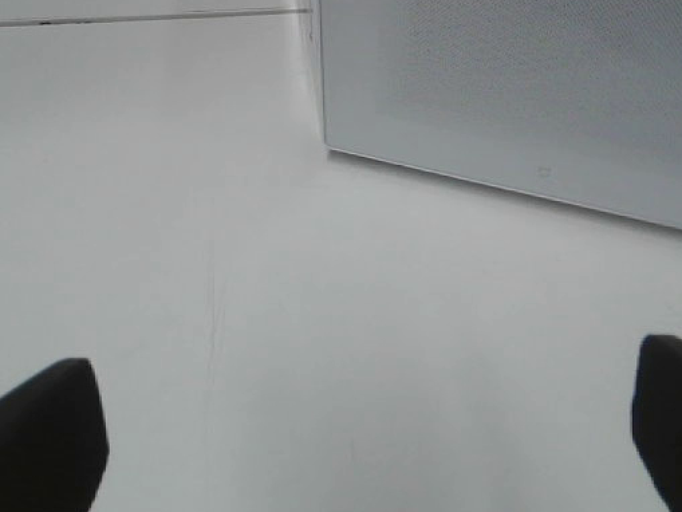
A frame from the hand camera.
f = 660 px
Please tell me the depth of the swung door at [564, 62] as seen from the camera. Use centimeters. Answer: approx. 39.4 cm
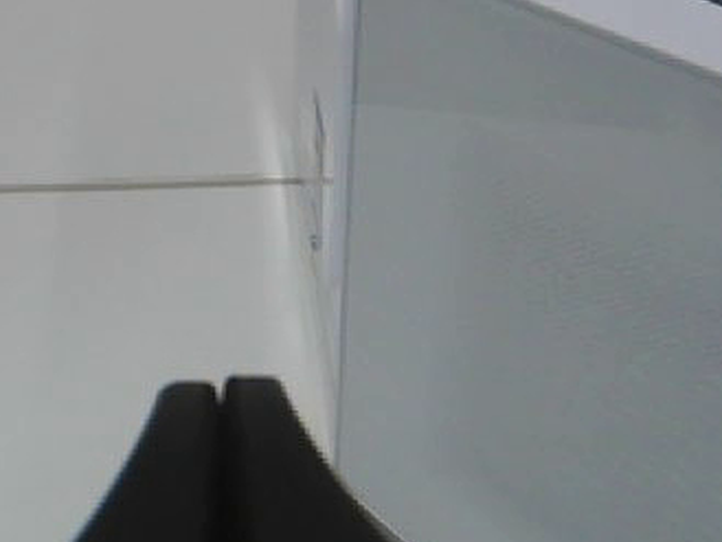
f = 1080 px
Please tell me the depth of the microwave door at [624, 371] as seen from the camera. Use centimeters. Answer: approx. 30.9 cm
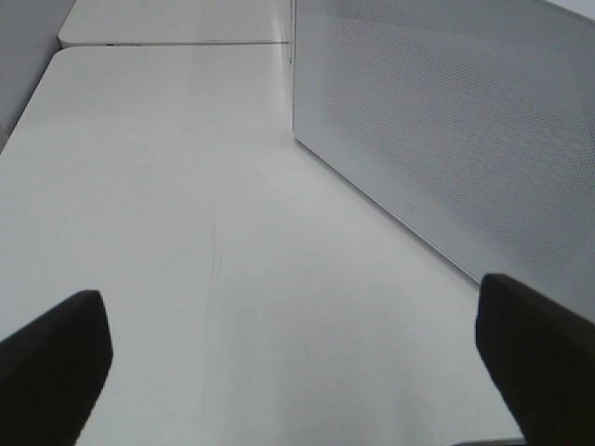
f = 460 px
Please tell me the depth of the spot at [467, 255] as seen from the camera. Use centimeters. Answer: approx. 41.4 cm
